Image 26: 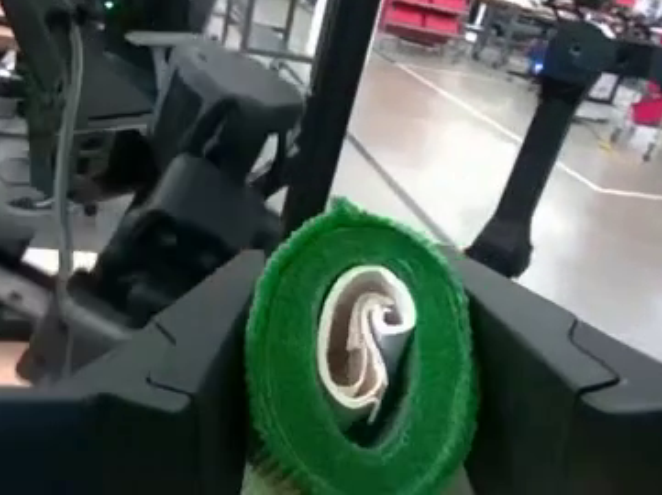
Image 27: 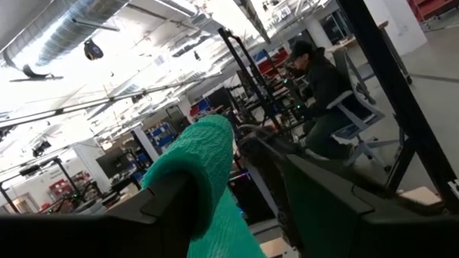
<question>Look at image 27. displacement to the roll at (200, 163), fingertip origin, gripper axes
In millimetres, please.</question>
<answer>Left: 17 mm, up: 14 mm and back: 22 mm</answer>
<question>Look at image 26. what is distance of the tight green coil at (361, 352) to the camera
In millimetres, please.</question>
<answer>Approx. 83 mm</answer>
